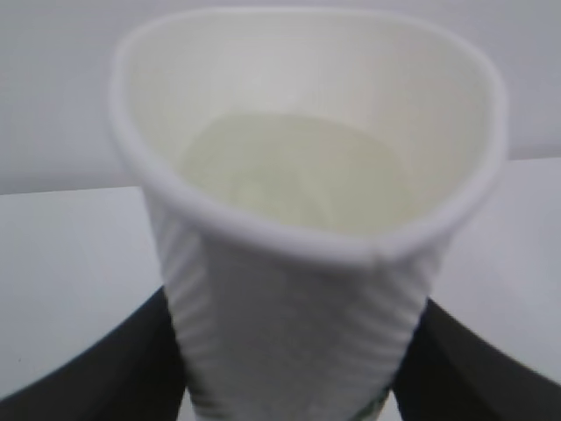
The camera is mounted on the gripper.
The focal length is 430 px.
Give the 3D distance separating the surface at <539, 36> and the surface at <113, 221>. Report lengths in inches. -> roughly 12.9 inches
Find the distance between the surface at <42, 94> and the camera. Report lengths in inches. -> roughly 11.5 inches
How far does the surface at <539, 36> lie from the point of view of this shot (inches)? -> roughly 12.2 inches
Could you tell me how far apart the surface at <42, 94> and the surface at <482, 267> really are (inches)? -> roughly 11.9 inches
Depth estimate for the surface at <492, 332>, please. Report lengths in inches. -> roughly 8.7 inches
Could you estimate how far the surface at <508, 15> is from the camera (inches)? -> roughly 11.7 inches
